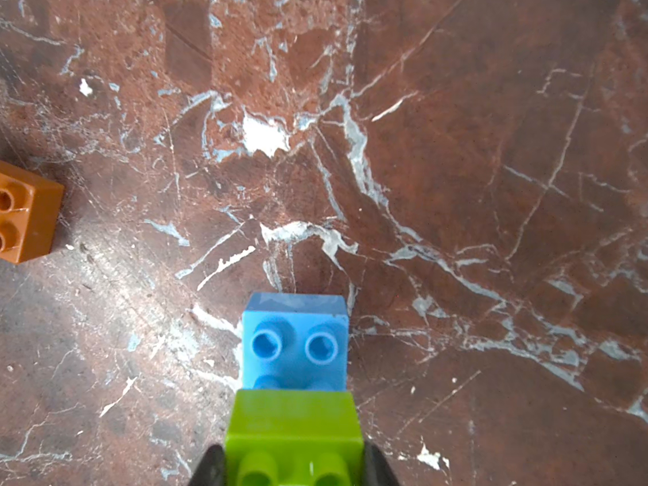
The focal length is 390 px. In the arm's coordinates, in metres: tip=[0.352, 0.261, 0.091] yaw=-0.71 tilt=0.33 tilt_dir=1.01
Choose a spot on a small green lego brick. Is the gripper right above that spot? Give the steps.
Small green lego brick: at (293, 435)
Spot straight below the gripper: (292, 462)
Offset right in the image ≈ 0.001 m
Offset up in the image ≈ 0.010 m
Image right, in the arm's axes = (cos(yaw), sin(yaw)) = (cos(-0.71), sin(-0.71)) = (0.758, -0.652)
Image up, in the arm's axes = (-sin(yaw), cos(yaw)) = (0.652, 0.758)
Move = offset right × image right + offset up × image up = 0.001 × (0.758, -0.652) + 0.010 × (0.652, 0.758) = (0.007, 0.007) m
Goal = tip + move = (0.352, 0.261) + (0.007, 0.007) = (0.359, 0.268) m
Length of the move = √(0.007² + 0.007²) = 0.010 m
Lined up (within 0.02 m)? 0.010 < 0.02, so yes
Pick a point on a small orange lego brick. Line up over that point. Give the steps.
Small orange lego brick: at (6, 205)
Spot straight below the gripper: (292, 462)
Offset right in the image ≈ -0.118 m
Offset up in the image ≈ 0.054 m
Image right, in the arm's axes = (cos(yaw), sin(yaw)) = (cos(-0.71), sin(-0.71)) = (0.758, -0.652)
Image up, in the arm's axes = (-sin(yaw), cos(yaw)) = (0.652, 0.758)
Move = offset right × image right + offset up × image up = -0.118 × (0.758, -0.652) + 0.054 × (0.652, 0.758) = (-0.054, 0.118) m
Goal = tip + move = (0.352, 0.261) + (-0.054, 0.118) = (0.298, 0.379) m
Length of the move = √((-0.054)² + 0.118²) = 0.130 m
Lined up to begin with (within 0.02 m)? 0.130 ≥ 0.02, so no
